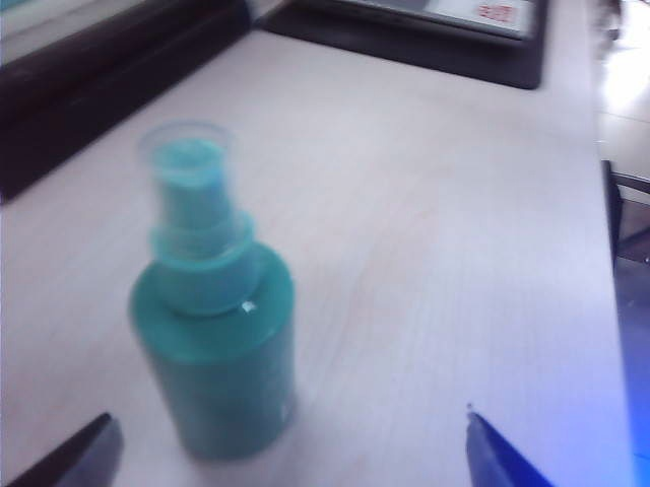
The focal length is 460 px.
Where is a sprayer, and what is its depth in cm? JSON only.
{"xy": [218, 356], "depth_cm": 11.5}
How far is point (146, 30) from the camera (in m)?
0.330
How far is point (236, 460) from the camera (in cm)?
16.3
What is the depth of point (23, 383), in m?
0.179
